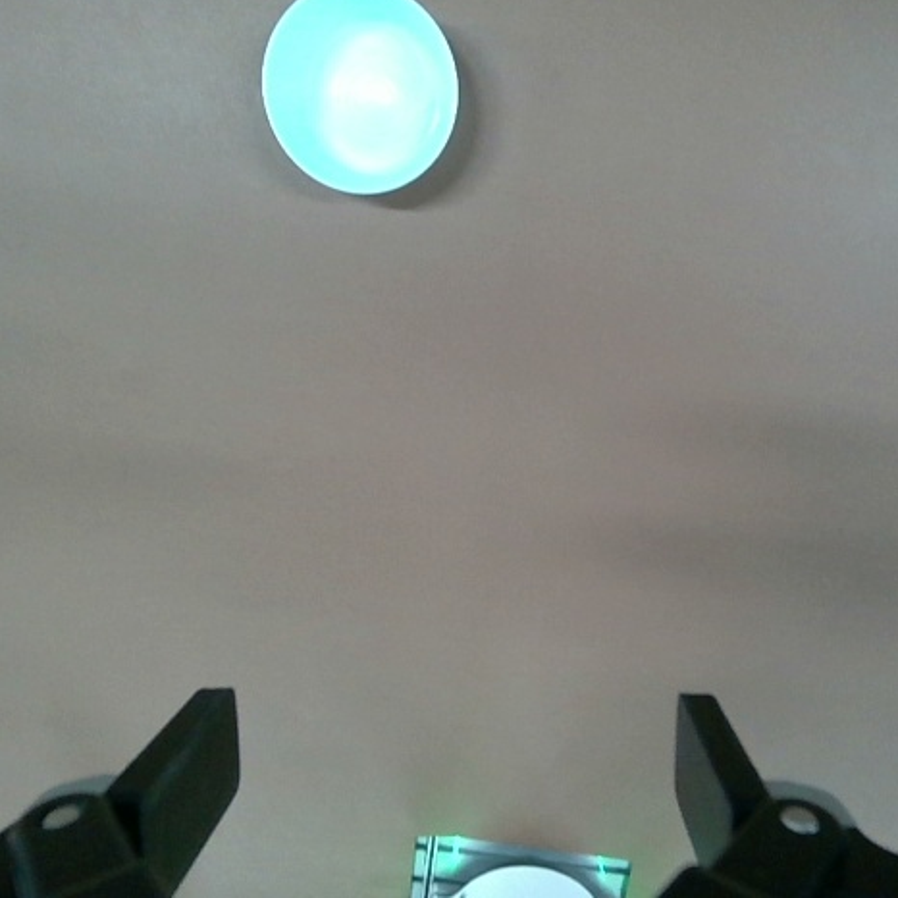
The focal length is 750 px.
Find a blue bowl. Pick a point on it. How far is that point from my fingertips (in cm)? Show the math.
Where the fingertips would meet: pixel (464, 710), depth ≈ 16.4 cm
Blue bowl: pixel (361, 70), depth ≈ 48.6 cm
Ahead = object depth - fingertip depth = 48.6 - 16.4 = 32.2 cm
Right of the fingertips ≈ -8.9 cm
Down from the fingertips ≈ -30.1 cm
Straight-line distance = √(ahead² + right² + down²) = √(32.2² + (-8.9)² + (-30.1)²) = 45.0 cm
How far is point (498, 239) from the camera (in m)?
0.516
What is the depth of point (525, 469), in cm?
55.6
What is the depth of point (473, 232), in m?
0.515
